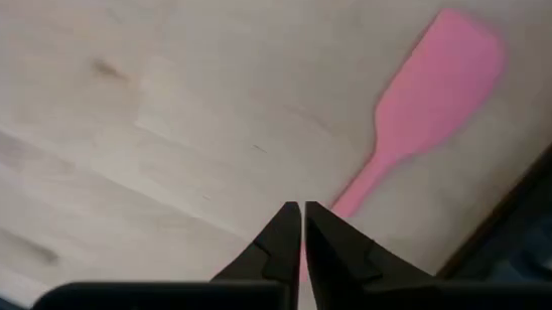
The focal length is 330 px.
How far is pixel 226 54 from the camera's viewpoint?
177mm

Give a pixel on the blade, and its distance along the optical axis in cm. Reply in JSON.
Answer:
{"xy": [443, 71], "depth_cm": 16.0}

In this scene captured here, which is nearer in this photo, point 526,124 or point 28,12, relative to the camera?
point 526,124

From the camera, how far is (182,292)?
0.03m

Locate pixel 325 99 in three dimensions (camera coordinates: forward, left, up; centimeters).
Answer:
(17.7, -2.7, 3.0)

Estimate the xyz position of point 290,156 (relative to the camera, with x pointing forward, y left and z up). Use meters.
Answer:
(0.195, -0.009, -0.001)

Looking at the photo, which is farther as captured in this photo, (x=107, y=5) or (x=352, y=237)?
(x=107, y=5)

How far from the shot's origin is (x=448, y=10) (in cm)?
15.0

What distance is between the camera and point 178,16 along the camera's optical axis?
0.17m

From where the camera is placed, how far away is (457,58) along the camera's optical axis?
0.16m

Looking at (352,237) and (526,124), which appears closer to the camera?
(352,237)

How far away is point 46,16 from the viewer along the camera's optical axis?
0.18 m

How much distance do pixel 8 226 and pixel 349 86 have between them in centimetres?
29.9

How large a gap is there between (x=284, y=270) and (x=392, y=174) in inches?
5.60

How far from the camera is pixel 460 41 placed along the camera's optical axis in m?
0.15

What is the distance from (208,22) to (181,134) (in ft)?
0.23

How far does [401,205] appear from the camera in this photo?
0.641ft

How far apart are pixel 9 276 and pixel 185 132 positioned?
253 millimetres
